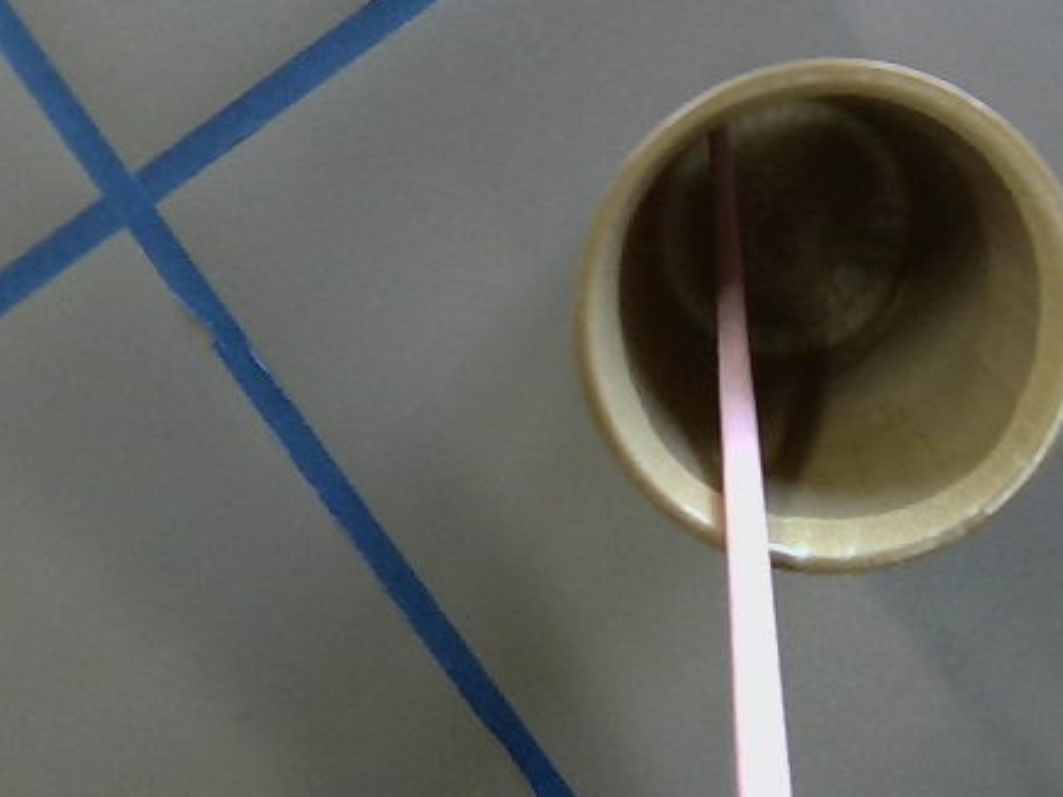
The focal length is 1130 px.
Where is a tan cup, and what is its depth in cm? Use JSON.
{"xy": [913, 242], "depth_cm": 28.0}
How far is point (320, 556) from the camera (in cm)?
32.3
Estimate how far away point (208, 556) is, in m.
0.32
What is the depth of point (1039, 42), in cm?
30.1
